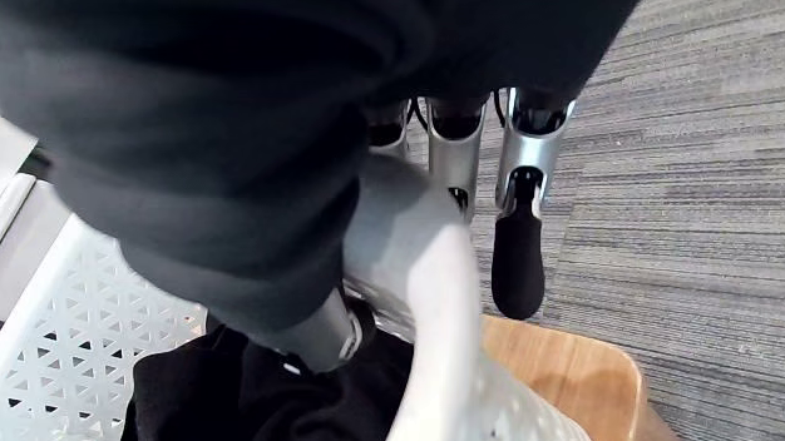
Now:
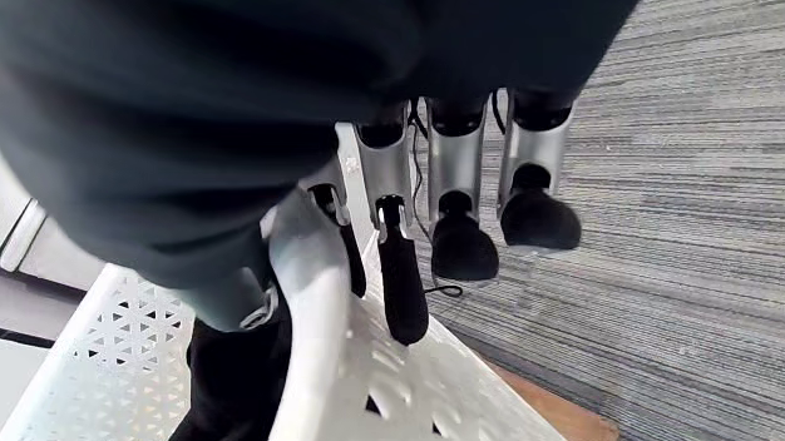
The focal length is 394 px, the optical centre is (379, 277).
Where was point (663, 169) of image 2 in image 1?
[683, 159]
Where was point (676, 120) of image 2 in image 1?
[687, 110]
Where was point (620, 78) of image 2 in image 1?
[619, 74]
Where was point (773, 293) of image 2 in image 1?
out of view
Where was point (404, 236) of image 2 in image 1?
moved
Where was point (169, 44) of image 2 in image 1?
on the gripper
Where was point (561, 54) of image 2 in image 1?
on the gripper
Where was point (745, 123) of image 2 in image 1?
[762, 105]
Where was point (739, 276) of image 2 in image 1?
out of view
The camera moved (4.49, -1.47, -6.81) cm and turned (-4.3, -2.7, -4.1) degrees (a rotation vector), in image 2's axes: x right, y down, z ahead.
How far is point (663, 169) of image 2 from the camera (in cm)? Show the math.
In image 1: (683, 159)
Lens distortion: small
Corrected for the turn = (683, 159) rotated by (4.3, 2.7, 4.1) degrees = (731, 145)
Disparity in x = 731 - 663 = 68 px
Pixels from centre = 731 - 379 = 352 px
Depth = (focal length * move right - pixels from centre * move ahead) / disparity = (394 * 4.49 - 352 * (-6.81)) / 68 = (1769.06 - (-2397.12)) / 68 = 4166.18 / 68 = 61.3 cm
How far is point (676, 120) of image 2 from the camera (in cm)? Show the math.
In image 1: (687, 110)
Lens distortion: small
Corrected for the turn = (687, 110) rotated by (4.3, 2.7, 4.1) degrees = (743, 91)
Disparity in x = 743 - 676 = 67 px
Pixels from centre = 743 - 379 = 364 px
Depth = (focal length * move right - pixels from centre * move ahead) / disparity = (394 * 4.49 - 364 * (-6.81)) / 67 = (1769.06 - (-2478.84)) / 67 = 4247.9 / 67 = 63.4 cm
